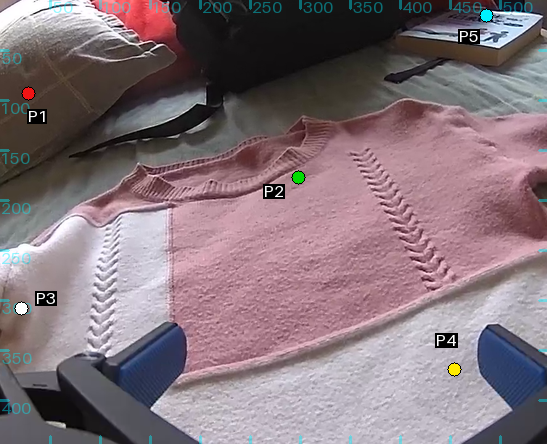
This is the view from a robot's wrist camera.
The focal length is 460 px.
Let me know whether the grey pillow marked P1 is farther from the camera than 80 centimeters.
No

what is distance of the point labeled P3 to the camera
29.4 centimeters

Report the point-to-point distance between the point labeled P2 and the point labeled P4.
22.9 centimeters

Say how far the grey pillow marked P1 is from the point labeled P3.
43.1 centimeters

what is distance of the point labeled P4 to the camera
22.1 centimeters

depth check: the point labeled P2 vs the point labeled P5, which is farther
The point labeled P5

